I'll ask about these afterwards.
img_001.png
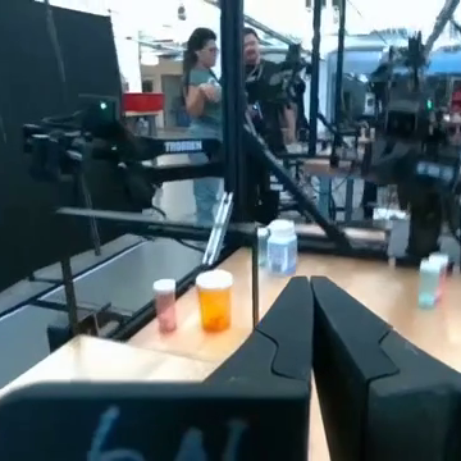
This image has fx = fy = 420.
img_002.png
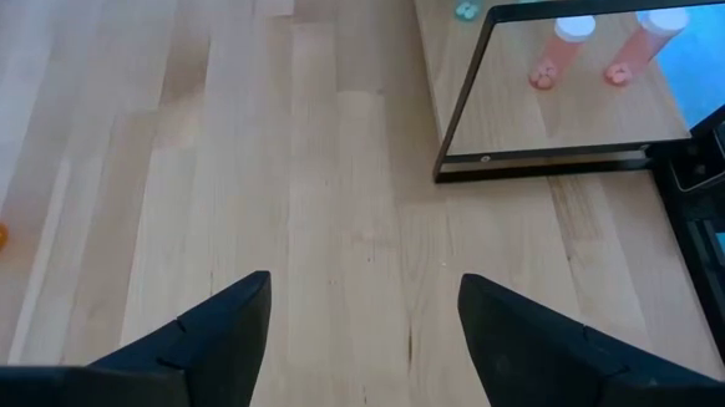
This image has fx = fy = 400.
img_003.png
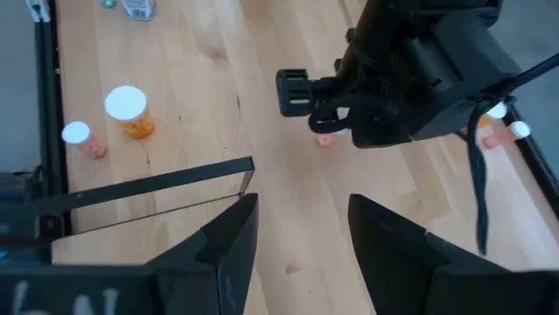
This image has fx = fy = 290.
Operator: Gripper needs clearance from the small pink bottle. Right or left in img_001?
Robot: right
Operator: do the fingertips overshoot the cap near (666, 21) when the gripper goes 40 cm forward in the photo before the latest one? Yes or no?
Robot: Yes
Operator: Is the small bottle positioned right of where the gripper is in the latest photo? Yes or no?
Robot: No
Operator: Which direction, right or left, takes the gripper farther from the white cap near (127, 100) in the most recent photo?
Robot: right
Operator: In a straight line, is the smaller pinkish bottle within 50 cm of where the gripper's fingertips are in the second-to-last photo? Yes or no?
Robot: Yes
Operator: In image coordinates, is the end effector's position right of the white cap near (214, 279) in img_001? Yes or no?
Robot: Yes
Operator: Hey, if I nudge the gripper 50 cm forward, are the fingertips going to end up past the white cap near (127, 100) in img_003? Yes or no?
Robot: Yes
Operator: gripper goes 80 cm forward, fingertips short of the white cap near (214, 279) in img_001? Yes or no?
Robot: No
